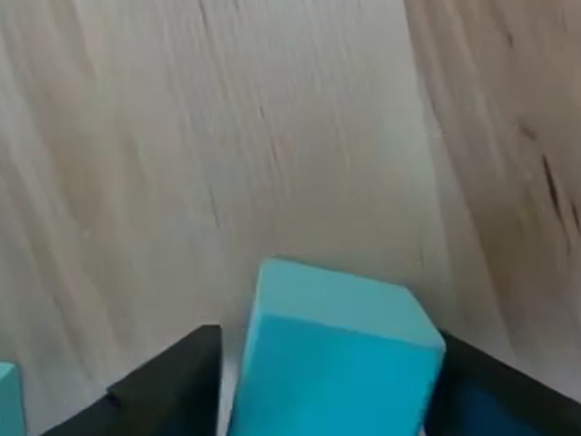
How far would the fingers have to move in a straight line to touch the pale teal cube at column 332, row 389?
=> around 2.9 cm
